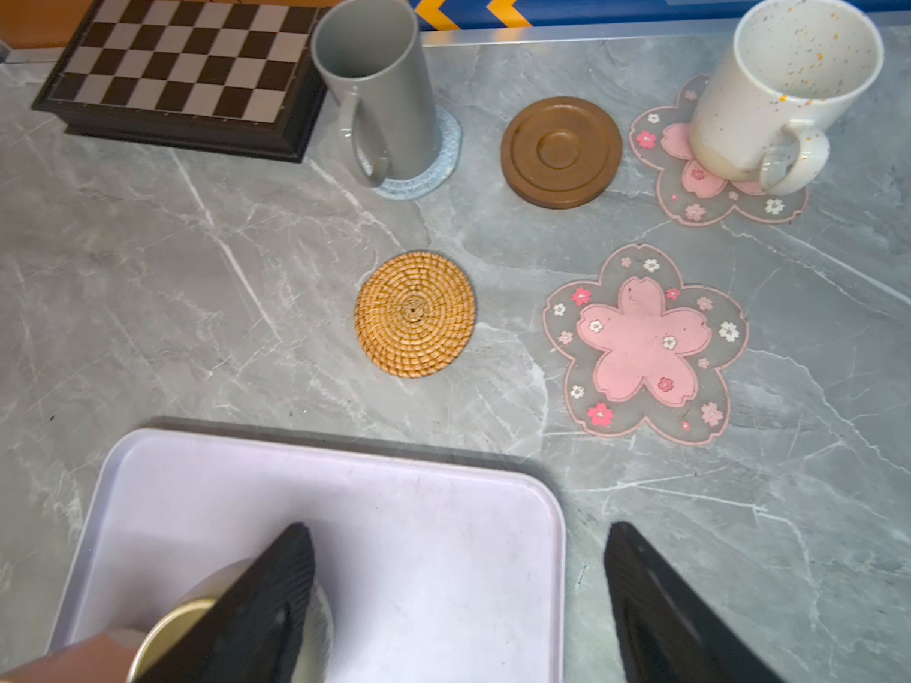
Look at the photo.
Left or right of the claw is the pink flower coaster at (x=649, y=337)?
Right
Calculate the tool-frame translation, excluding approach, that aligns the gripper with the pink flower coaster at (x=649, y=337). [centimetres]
Right by 15.0 cm / down by 7.1 cm
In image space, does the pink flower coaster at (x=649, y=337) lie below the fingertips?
No
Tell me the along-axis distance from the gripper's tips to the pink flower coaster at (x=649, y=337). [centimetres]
22.1 cm
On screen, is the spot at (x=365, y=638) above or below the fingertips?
Below
